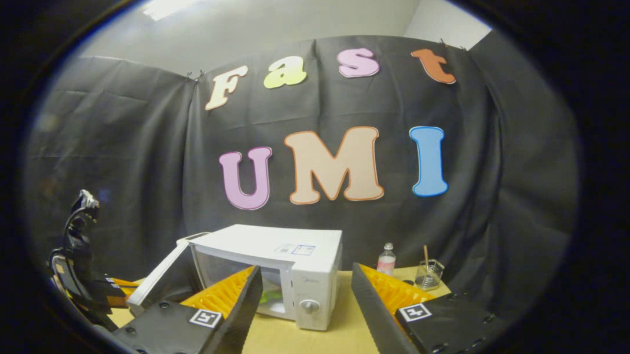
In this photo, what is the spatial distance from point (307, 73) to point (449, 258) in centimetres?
113.7

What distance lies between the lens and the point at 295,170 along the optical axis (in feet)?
2.39

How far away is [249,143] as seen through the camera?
0.78 metres

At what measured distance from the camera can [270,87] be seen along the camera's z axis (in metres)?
0.78

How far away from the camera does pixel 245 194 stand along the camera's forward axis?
770 mm

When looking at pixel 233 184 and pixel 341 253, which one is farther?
pixel 233 184

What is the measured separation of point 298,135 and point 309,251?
518mm

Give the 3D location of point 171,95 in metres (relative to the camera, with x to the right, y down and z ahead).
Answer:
(-0.858, -0.597, 0.768)

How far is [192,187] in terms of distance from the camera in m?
0.85

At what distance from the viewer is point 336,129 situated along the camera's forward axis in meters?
0.70

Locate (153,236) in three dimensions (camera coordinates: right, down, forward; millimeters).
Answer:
(-832, 334, 631)

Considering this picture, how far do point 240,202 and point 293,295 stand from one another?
56.9cm

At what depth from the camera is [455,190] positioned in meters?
0.58

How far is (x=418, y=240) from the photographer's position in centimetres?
61.0

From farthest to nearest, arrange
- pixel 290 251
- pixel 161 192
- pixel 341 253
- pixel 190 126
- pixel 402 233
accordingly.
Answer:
pixel 190 126 → pixel 161 192 → pixel 402 233 → pixel 341 253 → pixel 290 251

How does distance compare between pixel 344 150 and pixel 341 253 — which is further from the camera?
pixel 344 150

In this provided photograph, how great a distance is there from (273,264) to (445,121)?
0.84 m

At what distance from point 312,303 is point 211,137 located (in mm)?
930

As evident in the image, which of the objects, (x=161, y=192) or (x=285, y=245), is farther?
(x=161, y=192)

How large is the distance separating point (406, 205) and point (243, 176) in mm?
688

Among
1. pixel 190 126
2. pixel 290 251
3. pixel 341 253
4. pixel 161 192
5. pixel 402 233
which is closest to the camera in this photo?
pixel 290 251

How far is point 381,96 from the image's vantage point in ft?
2.19

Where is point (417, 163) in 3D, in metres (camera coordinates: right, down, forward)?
(0.390, -0.065, 0.628)
